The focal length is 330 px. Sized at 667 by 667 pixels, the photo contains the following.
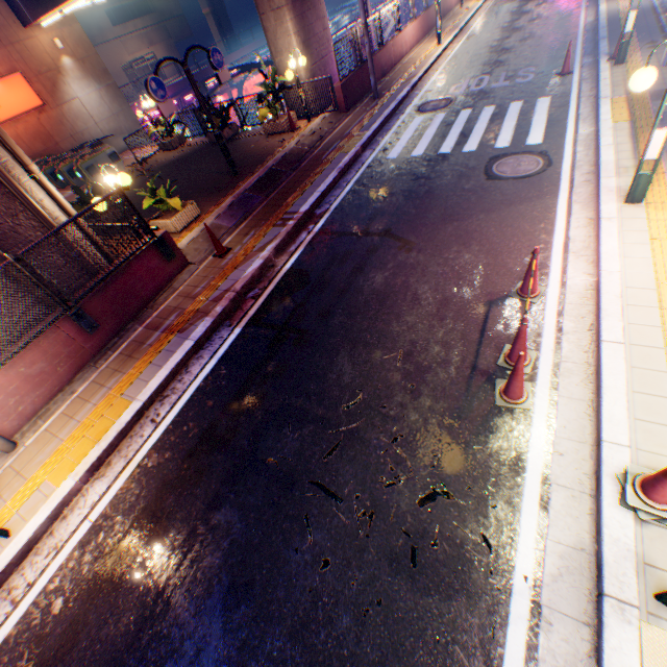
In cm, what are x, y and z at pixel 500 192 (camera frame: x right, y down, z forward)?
(367, -310, 731)

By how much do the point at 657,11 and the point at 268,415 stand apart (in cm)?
1888

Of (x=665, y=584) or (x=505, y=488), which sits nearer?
(x=665, y=584)

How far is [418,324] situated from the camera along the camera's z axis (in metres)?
5.43

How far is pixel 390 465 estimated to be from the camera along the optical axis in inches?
160

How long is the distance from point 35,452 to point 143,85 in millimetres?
60238

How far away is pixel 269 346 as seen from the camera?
6.03 meters

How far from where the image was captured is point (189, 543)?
409cm

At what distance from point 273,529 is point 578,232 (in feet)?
22.0

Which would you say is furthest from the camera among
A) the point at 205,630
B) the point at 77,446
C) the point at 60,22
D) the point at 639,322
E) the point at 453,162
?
the point at 60,22

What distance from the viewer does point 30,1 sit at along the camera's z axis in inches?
671

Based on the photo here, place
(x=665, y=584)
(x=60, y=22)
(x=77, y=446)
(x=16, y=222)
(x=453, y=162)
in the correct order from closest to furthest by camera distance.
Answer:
(x=665, y=584), (x=77, y=446), (x=16, y=222), (x=453, y=162), (x=60, y=22)

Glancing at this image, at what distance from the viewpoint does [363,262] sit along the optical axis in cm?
696

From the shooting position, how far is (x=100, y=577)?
13.5 ft

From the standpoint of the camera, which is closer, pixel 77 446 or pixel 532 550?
pixel 532 550

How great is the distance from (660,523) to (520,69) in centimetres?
1522

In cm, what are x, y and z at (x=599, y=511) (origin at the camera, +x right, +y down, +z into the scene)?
(248, 166, 311)

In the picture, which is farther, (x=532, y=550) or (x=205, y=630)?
(x=205, y=630)

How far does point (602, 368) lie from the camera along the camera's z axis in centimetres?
394

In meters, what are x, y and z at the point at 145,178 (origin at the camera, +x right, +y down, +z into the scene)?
(-8.27, -6.81, 14.66)

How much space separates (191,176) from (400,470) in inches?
531

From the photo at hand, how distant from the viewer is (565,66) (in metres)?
10.6

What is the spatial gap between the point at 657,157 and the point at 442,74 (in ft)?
41.6
